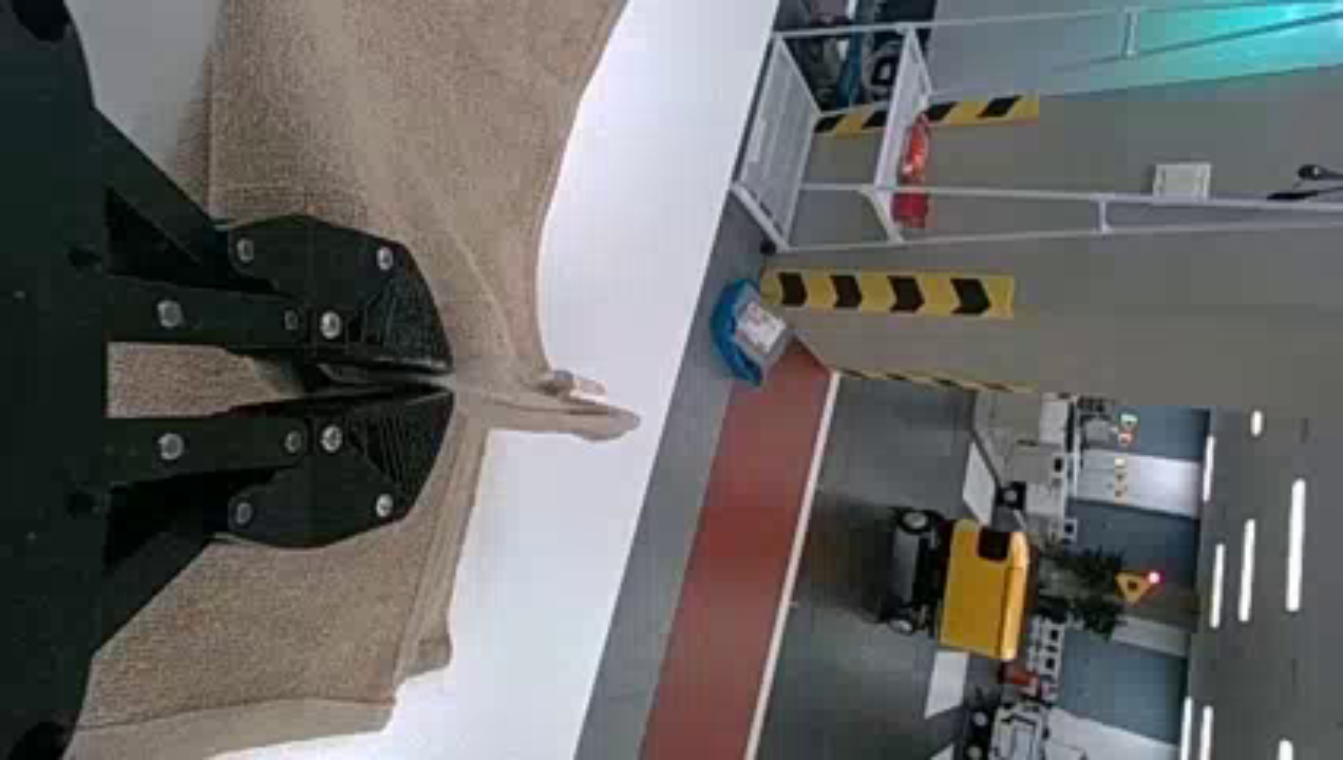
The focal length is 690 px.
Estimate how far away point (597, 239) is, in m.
0.413
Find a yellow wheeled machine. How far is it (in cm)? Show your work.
Pixel: (958, 568)
Endpoints: (940, 641), (966, 520)
Span in the image = sqrt((966 - 940)^2 + (641 - 520)^2) = 124 px
Actual span ≈ 70.7 cm
Depth = focal length * actual span / span in the image = 690 * 70.7 / 124 = 393.4 cm
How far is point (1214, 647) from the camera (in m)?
9.296
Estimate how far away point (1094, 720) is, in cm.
1138.3
